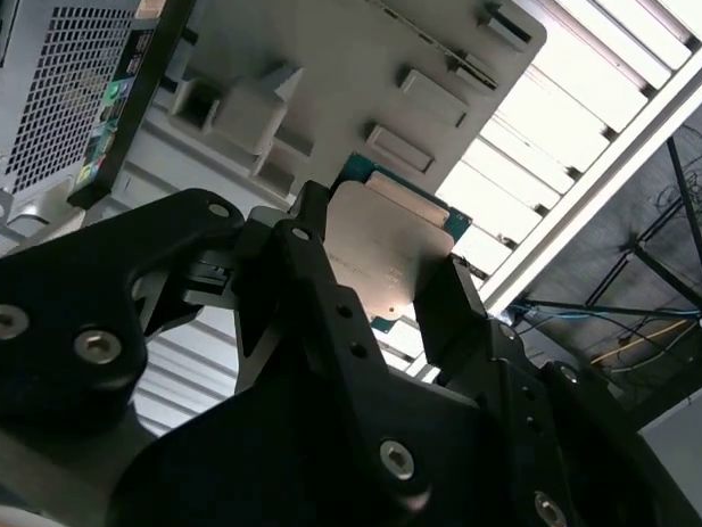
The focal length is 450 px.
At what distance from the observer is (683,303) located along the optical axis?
141.7 cm

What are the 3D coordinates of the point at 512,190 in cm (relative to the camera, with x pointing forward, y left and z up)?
(38.8, -14.0, 6.3)

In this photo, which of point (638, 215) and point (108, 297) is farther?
point (638, 215)

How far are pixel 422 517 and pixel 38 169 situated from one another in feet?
0.976

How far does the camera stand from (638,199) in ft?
4.143

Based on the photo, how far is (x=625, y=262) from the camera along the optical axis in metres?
1.324

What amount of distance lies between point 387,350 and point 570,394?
1.226 ft

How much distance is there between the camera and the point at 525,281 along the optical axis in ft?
1.400

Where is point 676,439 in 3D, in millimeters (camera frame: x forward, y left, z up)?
(1221, -892, -483)

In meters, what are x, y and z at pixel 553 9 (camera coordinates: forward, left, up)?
(0.322, -0.147, 0.184)

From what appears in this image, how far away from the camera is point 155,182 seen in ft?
1.257

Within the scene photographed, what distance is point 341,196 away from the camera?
13.5 cm

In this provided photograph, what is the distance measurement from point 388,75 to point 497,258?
0.193m

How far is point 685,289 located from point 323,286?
1473 mm

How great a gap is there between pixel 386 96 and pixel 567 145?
15.7 centimetres

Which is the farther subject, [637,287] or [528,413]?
[637,287]

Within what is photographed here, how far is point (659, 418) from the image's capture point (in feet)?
4.098

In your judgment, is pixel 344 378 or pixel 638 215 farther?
pixel 638 215

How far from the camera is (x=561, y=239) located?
40.6 centimetres

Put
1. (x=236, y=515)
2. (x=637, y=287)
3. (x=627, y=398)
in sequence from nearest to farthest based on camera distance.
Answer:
(x=236, y=515)
(x=637, y=287)
(x=627, y=398)

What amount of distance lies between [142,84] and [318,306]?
0.321 meters

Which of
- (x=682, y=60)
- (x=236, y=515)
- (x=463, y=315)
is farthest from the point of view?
(x=682, y=60)

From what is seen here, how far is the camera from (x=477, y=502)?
0.069 m
